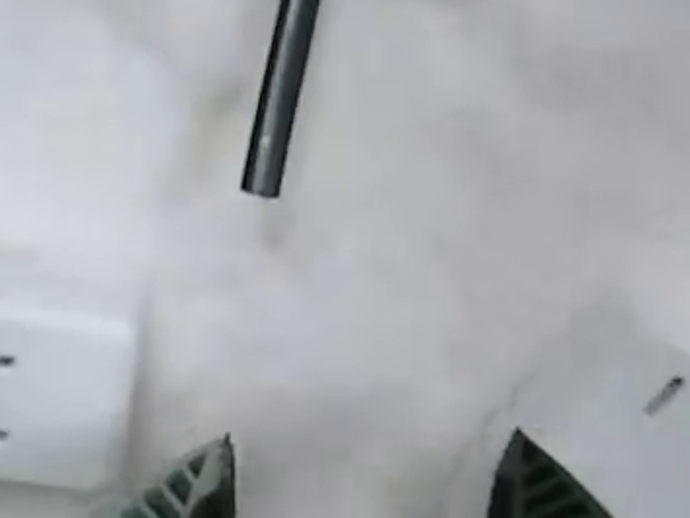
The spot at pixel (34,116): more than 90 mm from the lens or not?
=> yes
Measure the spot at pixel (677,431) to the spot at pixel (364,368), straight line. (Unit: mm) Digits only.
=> 54
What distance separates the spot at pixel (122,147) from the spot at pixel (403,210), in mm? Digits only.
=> 44
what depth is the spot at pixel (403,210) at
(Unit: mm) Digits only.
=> 136
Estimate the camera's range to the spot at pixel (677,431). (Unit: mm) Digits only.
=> 151
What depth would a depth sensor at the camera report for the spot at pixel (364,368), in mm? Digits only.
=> 145
